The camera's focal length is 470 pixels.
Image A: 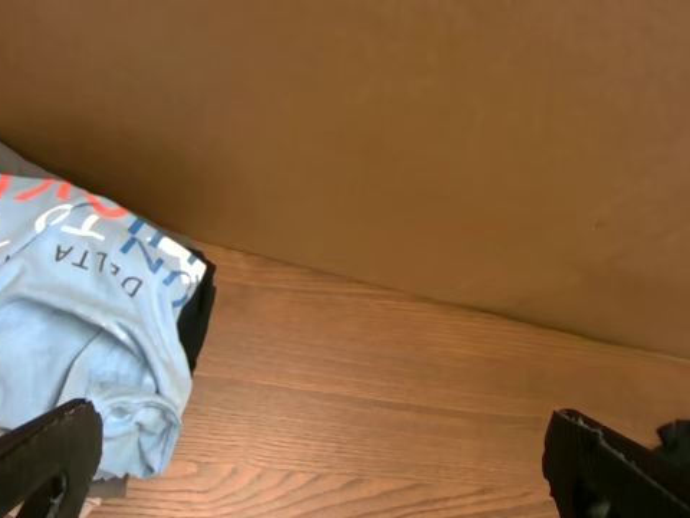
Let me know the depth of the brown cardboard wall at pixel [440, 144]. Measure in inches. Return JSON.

{"result_in": 16.4}

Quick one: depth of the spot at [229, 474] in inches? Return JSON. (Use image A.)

{"result_in": 18.3}

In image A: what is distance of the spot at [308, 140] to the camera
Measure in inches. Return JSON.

{"result_in": 16.2}

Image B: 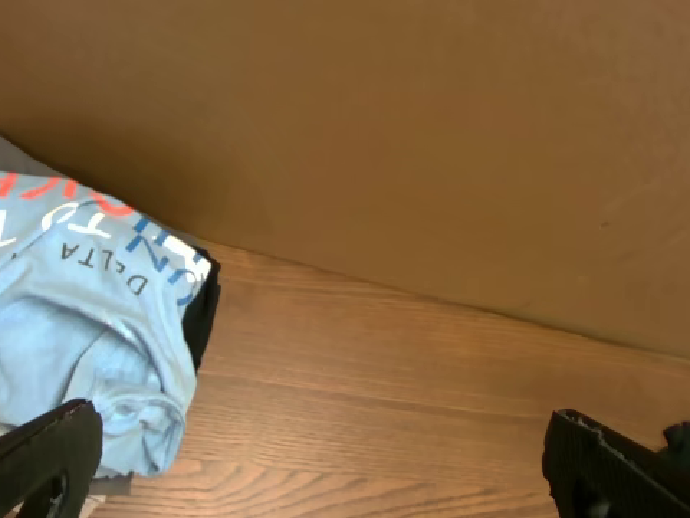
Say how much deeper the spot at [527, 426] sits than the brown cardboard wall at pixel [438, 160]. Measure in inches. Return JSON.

{"result_in": 9.3}

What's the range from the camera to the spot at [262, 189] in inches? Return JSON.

{"result_in": 18.8}

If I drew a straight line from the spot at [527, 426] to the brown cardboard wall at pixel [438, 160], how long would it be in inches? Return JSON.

{"result_in": 17.3}

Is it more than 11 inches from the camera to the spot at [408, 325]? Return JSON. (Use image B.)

{"result": true}

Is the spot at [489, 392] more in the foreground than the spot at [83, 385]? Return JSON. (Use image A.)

{"result": false}

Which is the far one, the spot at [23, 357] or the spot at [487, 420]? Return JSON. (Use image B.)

{"result": "spot at [487, 420]"}

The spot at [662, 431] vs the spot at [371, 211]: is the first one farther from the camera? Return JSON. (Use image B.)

{"result": true}

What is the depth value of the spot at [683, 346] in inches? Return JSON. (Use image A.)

{"result_in": 35.1}

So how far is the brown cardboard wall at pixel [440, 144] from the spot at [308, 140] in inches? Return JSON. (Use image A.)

{"result_in": 4.6}

